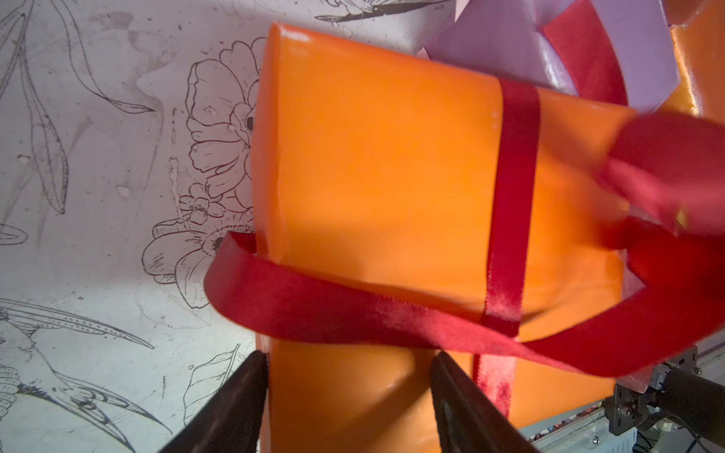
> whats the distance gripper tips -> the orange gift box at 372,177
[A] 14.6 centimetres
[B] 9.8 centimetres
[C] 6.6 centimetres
C
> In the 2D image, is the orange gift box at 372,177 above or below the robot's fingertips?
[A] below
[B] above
B
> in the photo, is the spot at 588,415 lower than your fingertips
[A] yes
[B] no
A
